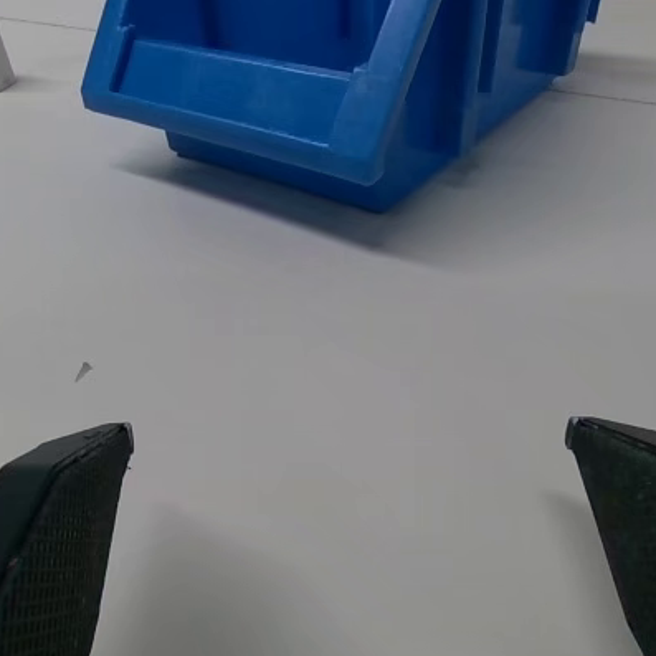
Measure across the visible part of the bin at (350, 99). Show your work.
Real size ~ 16.8 cm
Edges: (85, 99), (529, 99)
Size in pixels = 529 - 85 = 444 px
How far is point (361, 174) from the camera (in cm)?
17.3
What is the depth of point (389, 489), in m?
0.129
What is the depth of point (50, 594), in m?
0.070
